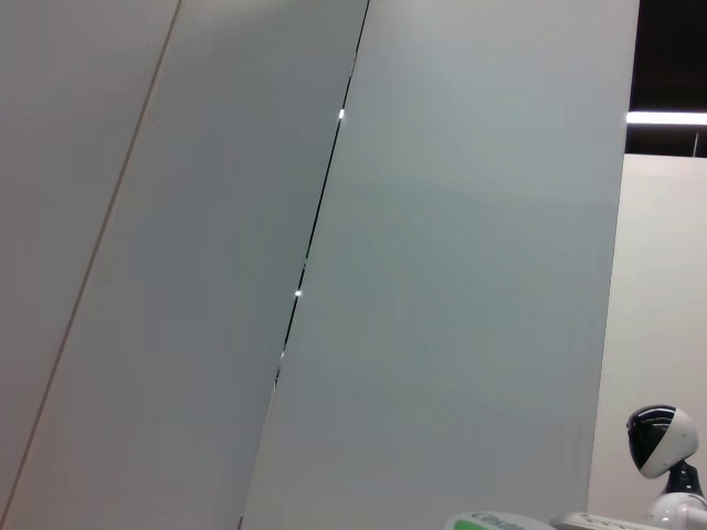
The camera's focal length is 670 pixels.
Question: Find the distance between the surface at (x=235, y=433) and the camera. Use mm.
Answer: 806 mm

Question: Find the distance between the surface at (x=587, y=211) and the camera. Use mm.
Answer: 870 mm

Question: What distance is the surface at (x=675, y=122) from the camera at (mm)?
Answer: 4057 mm

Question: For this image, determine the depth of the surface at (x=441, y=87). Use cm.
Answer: 97.6 cm

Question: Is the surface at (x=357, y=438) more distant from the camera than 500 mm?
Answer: Yes

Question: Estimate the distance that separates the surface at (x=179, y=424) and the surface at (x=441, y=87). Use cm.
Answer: 59.5 cm

